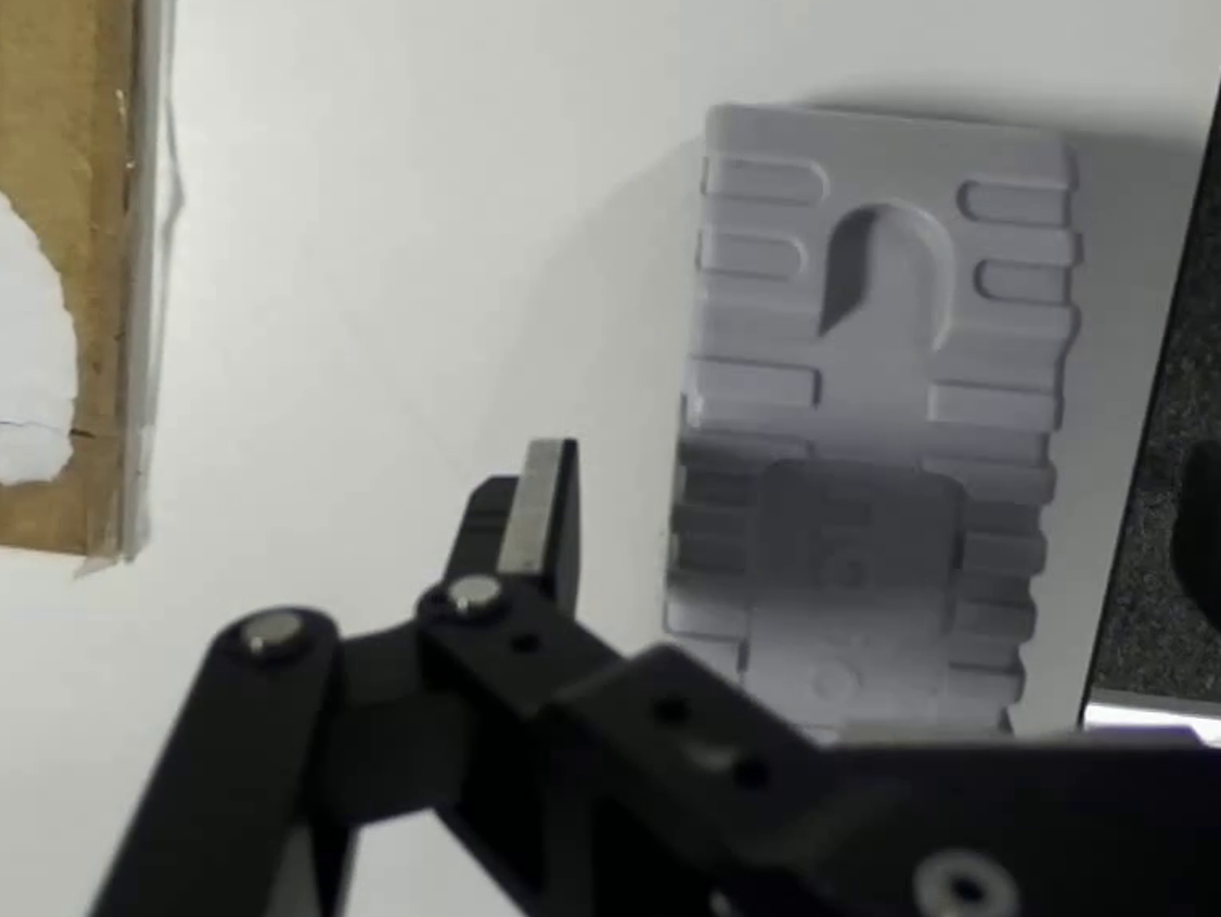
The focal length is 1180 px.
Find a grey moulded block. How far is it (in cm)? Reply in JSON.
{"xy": [891, 247], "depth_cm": 17.6}
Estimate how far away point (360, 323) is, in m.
0.233
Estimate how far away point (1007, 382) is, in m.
0.177
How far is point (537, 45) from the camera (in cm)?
21.9
